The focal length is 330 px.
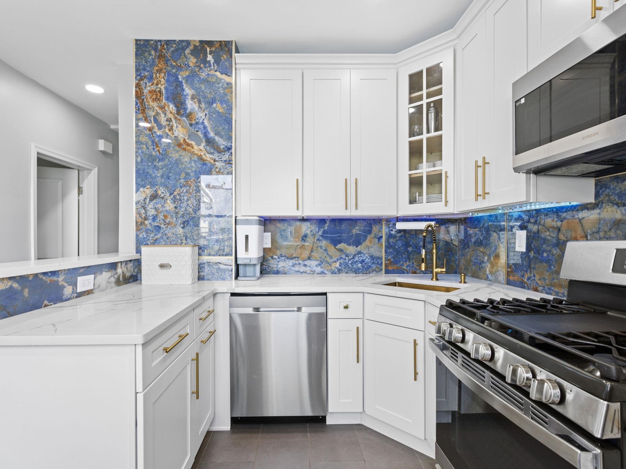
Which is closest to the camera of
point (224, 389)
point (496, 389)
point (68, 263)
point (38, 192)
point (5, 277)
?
point (496, 389)

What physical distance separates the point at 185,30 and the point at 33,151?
6.35ft

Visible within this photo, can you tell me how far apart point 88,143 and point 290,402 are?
3.72 m

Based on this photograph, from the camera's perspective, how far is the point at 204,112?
237 centimetres

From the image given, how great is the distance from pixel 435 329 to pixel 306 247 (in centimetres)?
141

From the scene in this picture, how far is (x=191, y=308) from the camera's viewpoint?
1.63m

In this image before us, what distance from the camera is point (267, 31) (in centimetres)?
227

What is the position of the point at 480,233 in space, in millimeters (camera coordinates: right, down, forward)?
(1183, -7, 2375)

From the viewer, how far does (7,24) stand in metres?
2.14

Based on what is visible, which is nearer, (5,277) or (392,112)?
(5,277)

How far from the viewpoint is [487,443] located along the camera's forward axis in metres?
1.09

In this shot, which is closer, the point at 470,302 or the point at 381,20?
the point at 470,302

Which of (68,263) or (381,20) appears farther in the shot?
(381,20)

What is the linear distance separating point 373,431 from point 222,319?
1.21 metres

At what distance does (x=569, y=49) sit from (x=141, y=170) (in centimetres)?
245

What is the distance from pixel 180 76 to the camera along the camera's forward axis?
2374mm

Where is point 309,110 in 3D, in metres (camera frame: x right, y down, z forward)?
(-0.03, -0.91, 2.41)

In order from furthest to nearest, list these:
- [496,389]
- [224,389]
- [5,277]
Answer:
[224,389], [5,277], [496,389]

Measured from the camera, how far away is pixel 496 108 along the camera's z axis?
1705 millimetres

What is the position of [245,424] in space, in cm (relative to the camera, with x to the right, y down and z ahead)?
(-45, 125, 215)

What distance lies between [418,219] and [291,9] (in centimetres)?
175

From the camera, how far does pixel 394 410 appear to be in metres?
2.00

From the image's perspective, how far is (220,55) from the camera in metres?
2.38
